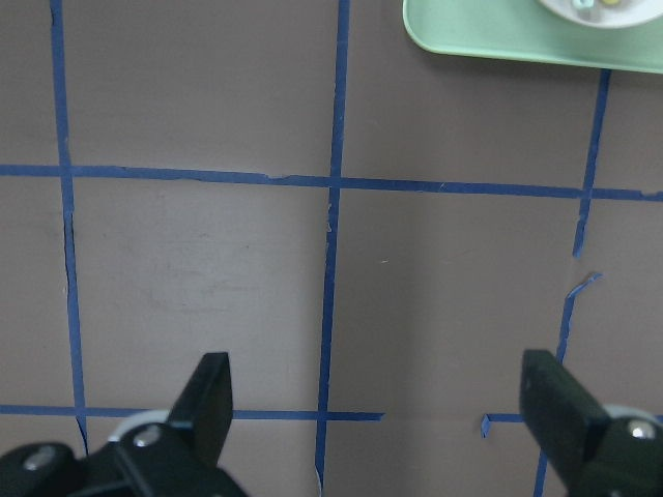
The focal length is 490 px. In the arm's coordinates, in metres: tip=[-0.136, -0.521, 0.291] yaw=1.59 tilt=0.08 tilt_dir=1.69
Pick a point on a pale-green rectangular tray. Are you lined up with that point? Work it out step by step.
Pale-green rectangular tray: at (519, 30)
Going straight down, the gripper lands at: (335, 225)
Gap right in the picture: about 0.164 m
Gap up in the picture: about 0.169 m
Picture right, in the arm's axes = (cos(yaw), sin(yaw)) = (cos(1.59), sin(1.59)) = (-0.019, 1.000)
Picture up, in the arm's axes = (-sin(yaw), cos(yaw)) = (-1.000, -0.019)
Move = gap right * picture right + gap up * picture up = 0.164 * (-0.019, 1.000) + 0.169 * (-1.000, -0.019) = (-0.172, 0.161) m
Target = tip + move = (-0.136, -0.521) + (-0.172, 0.161) = (-0.308, -0.360) m
Length of the move = sqrt((-0.172)^2 + 0.161^2) = 0.236 m
Lined up (within 0.02 m)? 0.236 >= 0.02, so no
